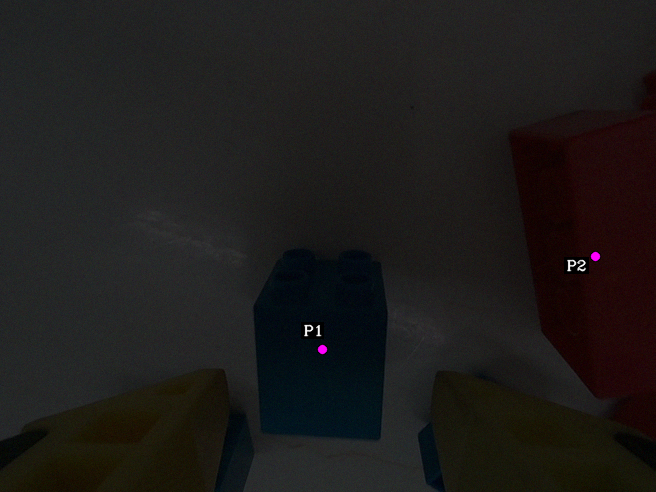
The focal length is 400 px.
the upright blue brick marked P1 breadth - 3.1cm
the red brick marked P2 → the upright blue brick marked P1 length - 6.3cm
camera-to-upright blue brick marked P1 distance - 9.6cm
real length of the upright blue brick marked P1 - 4.8cm
